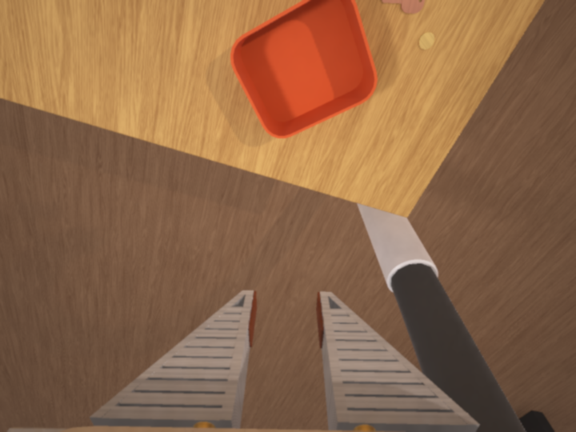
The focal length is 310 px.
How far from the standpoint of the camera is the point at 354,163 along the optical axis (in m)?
0.46

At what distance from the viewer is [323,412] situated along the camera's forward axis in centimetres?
219.3

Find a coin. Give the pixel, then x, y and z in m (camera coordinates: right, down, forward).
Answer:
(426,41), at (0.166, -0.209, 0.369)

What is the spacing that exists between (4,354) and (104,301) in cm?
86.3

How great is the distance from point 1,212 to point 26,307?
0.61 meters

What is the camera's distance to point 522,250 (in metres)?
1.41

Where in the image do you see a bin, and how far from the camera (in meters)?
(305,66), 0.383 meters

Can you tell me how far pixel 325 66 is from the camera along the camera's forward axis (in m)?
0.38

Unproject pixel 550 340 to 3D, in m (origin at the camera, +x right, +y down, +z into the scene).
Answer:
(1.487, 0.706, 1.754)

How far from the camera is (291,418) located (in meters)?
2.24

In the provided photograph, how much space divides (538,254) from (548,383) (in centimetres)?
119.6

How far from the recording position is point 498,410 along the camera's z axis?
12.23 inches

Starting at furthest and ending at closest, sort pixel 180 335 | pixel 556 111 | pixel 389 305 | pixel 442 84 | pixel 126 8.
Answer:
pixel 180 335 → pixel 389 305 → pixel 556 111 → pixel 442 84 → pixel 126 8

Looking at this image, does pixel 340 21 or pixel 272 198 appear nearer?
pixel 340 21

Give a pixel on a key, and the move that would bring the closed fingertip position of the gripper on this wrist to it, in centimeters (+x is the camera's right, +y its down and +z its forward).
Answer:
(408,5), offset (13.7, -27.1, 23.0)

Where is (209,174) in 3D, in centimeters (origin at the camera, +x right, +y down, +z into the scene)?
(-30.7, -16.4, 120.5)

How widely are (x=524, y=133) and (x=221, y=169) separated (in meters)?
1.12

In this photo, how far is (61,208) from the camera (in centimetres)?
129.0

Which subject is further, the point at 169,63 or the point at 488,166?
the point at 488,166

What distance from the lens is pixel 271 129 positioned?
37.8cm
